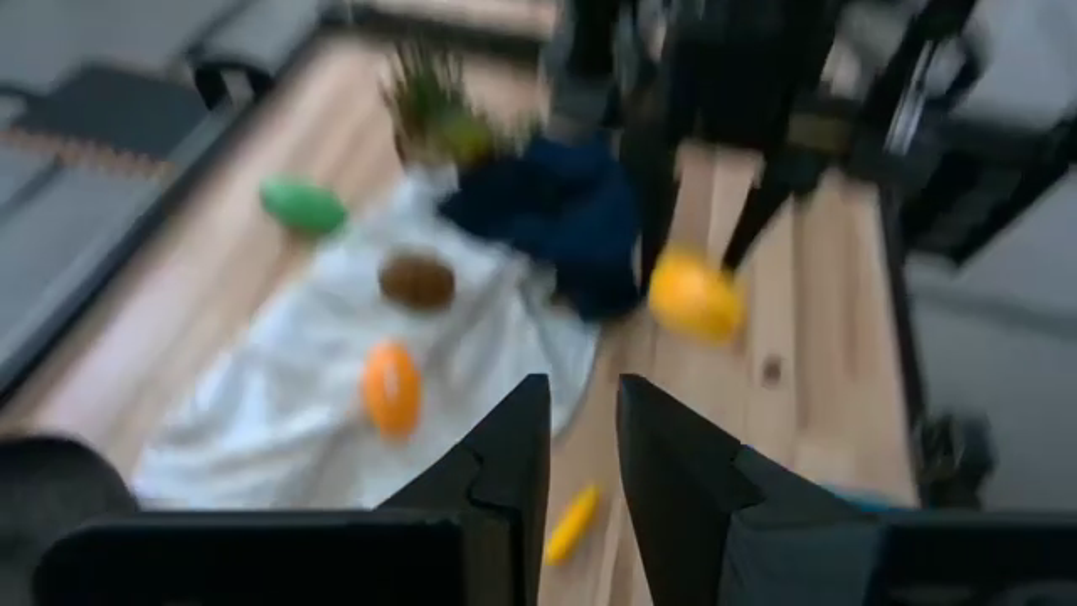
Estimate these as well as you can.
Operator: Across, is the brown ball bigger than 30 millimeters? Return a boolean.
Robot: true
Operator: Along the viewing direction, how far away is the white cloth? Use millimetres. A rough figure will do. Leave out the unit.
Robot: 399
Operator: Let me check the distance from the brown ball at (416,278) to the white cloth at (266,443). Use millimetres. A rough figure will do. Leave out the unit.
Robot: 171
